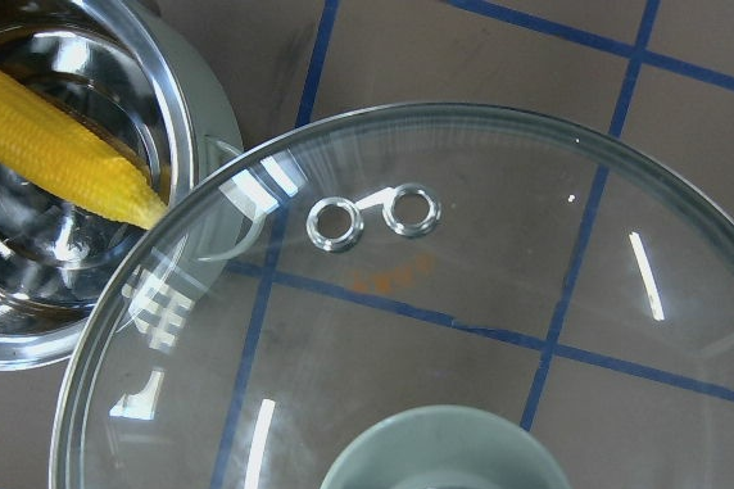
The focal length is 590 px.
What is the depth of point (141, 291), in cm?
19.7
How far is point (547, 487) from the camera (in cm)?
15.2
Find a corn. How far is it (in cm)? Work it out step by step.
Pixel: (31, 135)
Edge pixels: (41, 188), (82, 124)
Size in the image = √((82 - 41)² + (188 - 124)²) = 76 px
True size ≈ 4.9 cm
Depth = focal length × true size / size in the image = 590 × 4.9 / 76 = 38.0 cm
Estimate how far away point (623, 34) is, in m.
0.452
